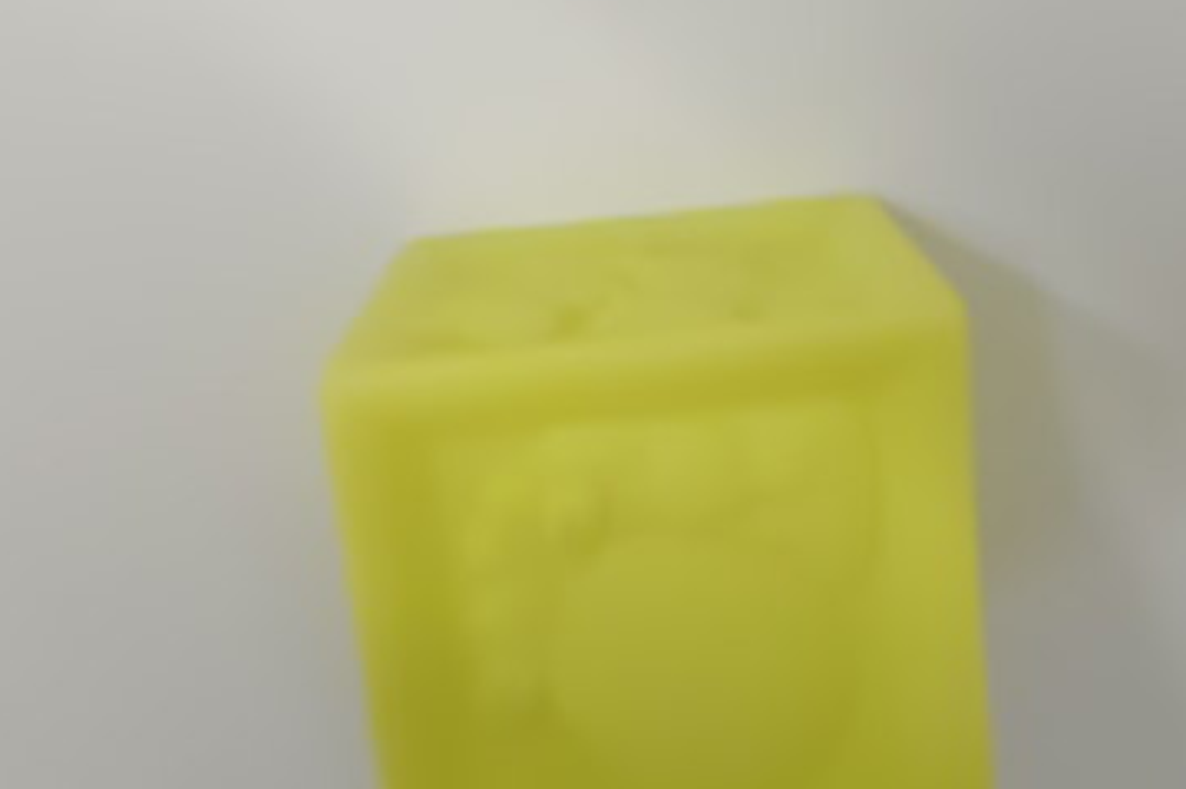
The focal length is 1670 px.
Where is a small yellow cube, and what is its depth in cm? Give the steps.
Pixel: (652, 460)
Opposite edges: (353, 587), (972, 538)
Span in the image = √((972 - 353)² + (587 - 538)²) = 621 px
Actual span ≈ 5.4 cm
Distance from the camera = focal length · actual span / span in the image = 1670 · 5.4 / 621 = 14.5 cm
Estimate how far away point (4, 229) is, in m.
0.188
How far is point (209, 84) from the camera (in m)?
0.184
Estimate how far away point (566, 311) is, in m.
0.152
